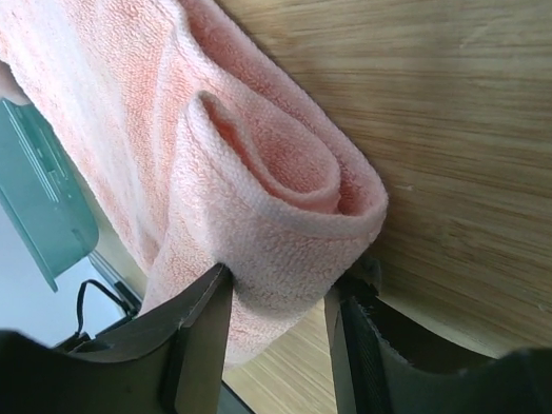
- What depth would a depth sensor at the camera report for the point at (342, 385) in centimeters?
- roughly 10.8 centimeters
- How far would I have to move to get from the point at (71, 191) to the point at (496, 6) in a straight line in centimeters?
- roughly 49.6 centimeters
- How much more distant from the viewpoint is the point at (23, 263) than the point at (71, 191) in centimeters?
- roughly 24.4 centimeters
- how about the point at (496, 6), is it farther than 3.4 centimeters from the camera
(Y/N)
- Y
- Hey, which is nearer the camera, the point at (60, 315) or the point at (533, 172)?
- the point at (533, 172)
